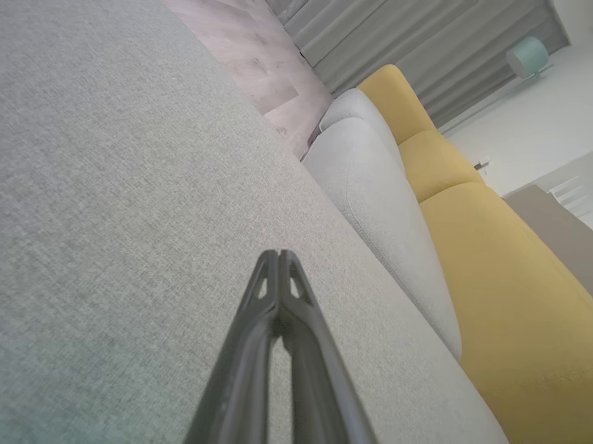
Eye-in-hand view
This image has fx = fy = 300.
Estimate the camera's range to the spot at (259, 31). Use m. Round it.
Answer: 2.3 metres
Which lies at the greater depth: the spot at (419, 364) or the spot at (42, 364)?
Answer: the spot at (419, 364)
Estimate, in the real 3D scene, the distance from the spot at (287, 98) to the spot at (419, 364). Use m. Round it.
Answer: 1.9 metres
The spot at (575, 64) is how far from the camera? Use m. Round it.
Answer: 2.6 metres
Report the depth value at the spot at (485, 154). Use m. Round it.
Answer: 2.4 metres
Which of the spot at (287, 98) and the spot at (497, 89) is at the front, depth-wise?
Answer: the spot at (287, 98)
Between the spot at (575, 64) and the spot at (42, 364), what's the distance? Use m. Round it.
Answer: 3.7 metres
